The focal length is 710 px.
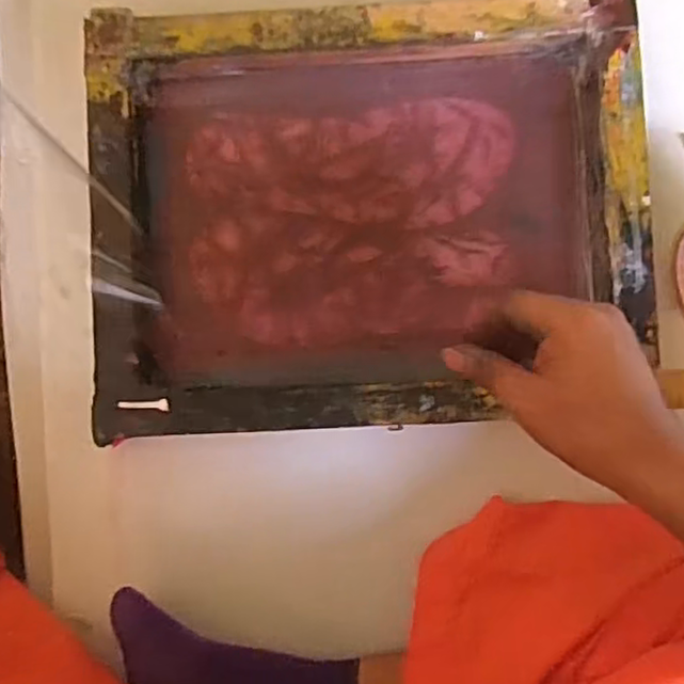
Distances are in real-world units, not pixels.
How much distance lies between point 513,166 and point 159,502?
375 mm

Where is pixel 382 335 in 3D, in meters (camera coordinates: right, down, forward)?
(0.031, -0.006, 0.543)

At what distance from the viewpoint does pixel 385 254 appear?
0.546 meters

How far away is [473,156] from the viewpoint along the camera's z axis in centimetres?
54.1

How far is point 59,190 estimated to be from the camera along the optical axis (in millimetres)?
549

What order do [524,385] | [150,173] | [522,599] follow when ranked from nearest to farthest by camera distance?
[524,385] → [522,599] → [150,173]

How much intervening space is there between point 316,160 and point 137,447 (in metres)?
0.260

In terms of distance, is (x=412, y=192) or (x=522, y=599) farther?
(x=412, y=192)

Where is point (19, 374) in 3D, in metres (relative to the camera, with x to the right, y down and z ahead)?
(-0.253, 0.024, 0.566)

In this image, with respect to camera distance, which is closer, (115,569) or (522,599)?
(522,599)

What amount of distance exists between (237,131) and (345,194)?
94 millimetres

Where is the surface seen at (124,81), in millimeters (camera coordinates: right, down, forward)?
(-159, -192, 523)

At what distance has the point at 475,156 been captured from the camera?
541mm

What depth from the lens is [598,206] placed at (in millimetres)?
536

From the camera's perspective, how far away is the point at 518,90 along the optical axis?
0.533 meters

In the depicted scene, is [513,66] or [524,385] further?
[513,66]

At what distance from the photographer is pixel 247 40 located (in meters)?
0.519

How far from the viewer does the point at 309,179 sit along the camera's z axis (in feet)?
1.785

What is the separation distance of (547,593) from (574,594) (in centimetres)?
1.8

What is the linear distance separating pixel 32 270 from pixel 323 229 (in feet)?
0.755

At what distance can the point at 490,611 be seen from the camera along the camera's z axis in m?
0.486

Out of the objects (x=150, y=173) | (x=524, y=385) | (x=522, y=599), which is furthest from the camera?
(x=150, y=173)

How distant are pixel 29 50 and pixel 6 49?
0.032m
